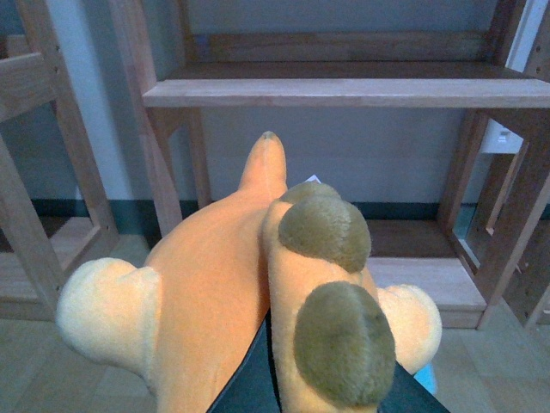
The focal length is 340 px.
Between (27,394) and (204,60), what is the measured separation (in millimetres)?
734

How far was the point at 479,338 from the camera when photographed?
2.302ft

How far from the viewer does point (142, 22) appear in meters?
0.47

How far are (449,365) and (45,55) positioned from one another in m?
1.00

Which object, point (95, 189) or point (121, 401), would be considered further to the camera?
point (95, 189)

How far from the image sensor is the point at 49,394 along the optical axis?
62.0 cm

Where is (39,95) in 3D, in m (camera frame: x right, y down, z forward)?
(-0.463, -0.227, 0.667)

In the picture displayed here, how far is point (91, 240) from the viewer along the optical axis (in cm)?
88.3

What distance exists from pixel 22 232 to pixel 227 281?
0.71m

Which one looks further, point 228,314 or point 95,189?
point 95,189

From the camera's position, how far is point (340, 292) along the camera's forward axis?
0.07m

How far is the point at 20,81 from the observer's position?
2.037 feet

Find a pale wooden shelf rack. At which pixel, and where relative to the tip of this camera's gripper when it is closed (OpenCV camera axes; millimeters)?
[344, 90], offset (92, -194, 392)

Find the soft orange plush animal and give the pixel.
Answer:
(216, 275)

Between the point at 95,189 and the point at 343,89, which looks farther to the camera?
the point at 95,189

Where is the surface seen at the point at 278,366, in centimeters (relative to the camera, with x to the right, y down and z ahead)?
(0.1, 3.0, 6.5)

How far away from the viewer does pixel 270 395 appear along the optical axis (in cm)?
6.2

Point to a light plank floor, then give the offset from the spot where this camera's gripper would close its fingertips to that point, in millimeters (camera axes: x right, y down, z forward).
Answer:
(51,362), offset (-447, 278, 566)

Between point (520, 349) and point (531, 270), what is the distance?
0.16 meters

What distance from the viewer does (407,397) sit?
6.3 centimetres
